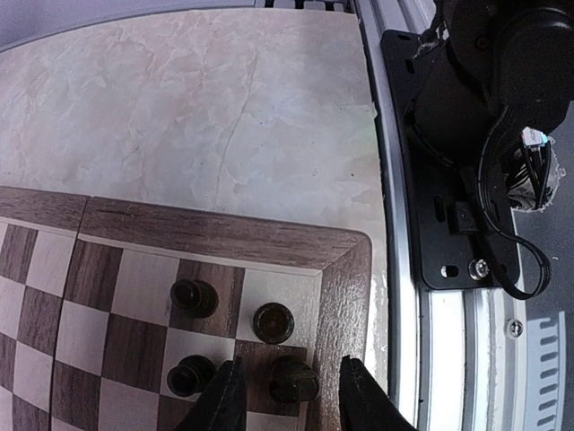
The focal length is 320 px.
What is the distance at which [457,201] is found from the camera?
158 millimetres

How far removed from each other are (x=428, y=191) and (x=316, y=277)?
0.274 feet

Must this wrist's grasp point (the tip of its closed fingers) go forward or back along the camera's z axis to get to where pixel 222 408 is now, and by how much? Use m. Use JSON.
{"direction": "back", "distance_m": 0.027}

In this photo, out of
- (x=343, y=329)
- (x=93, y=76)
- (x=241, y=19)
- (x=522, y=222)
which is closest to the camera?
(x=343, y=329)

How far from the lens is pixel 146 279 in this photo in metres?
0.13

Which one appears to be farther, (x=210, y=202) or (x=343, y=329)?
(x=210, y=202)

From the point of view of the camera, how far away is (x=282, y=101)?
0.20 m

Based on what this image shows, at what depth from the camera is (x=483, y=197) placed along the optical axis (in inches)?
5.73

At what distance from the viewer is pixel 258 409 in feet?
0.38

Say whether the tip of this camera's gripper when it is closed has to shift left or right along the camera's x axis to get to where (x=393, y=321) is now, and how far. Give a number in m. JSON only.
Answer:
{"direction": "right", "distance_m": 0.054}

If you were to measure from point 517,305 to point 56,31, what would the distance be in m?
0.51

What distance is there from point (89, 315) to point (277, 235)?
0.10 m

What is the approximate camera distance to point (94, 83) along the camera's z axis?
20.4 cm

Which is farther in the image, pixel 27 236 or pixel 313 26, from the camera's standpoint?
pixel 313 26

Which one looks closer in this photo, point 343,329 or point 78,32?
point 343,329

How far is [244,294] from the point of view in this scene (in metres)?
0.13

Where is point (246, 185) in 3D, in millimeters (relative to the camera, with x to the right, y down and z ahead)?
(-23, -17, 176)

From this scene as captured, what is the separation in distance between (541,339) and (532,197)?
9.7 centimetres

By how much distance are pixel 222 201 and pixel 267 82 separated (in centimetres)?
9.2

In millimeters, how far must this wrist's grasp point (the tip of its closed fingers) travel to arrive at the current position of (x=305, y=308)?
38

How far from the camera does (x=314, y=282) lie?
0.13 meters

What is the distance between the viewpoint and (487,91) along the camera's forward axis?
108mm

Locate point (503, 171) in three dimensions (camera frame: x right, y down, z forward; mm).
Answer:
(150, -31, 185)

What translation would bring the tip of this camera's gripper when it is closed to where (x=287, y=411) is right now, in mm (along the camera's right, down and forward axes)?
(-1, 30, 20)

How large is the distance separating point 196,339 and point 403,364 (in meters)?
0.10

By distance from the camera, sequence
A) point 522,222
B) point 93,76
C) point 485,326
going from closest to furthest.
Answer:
point 485,326 < point 522,222 < point 93,76

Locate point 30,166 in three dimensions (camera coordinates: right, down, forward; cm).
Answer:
(-19.0, -3.6, 17.7)
